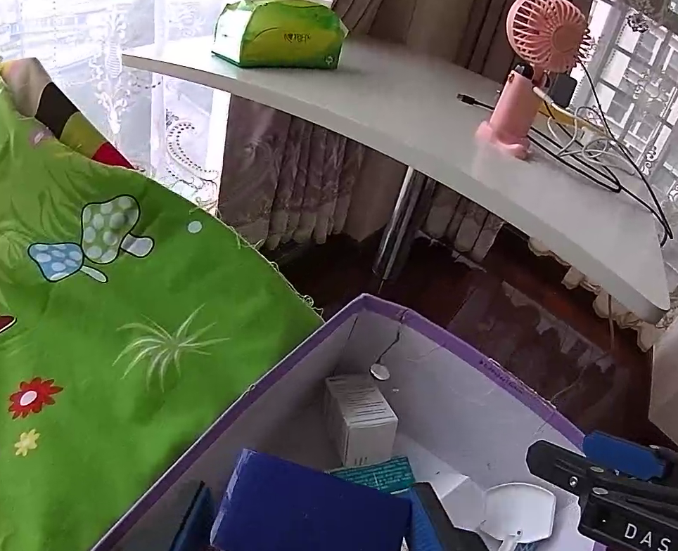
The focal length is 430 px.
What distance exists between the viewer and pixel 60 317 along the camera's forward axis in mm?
242

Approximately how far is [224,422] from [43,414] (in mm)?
108

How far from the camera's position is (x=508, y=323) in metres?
1.458

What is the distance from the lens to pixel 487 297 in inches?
60.57

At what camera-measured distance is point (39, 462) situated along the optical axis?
17.2 centimetres

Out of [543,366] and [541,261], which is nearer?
[543,366]

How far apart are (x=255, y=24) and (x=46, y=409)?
42.3 cm

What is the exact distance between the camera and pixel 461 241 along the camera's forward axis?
1.449 m

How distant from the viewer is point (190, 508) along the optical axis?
0.087 metres

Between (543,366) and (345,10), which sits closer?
(345,10)

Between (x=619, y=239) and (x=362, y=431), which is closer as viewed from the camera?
(x=362, y=431)

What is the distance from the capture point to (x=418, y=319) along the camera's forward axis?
30.9 cm

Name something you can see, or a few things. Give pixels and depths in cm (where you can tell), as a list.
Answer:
- dark blue box [313,530]: 8.8 cm
- pink fan [531,74]: 37.8 cm
- white table [453,116]: 46.5 cm
- green tissue pack [277,31]: 43.6 cm
- purple-rimmed cardboard box [453,334]

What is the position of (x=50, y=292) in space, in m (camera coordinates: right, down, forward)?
(-0.190, 0.002, 0.243)

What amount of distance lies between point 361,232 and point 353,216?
0.188 feet

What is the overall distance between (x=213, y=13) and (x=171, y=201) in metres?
0.617

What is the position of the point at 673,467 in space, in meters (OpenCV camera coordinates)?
(0.192, 0.091, 0.172)

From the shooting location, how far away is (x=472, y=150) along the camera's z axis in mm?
382
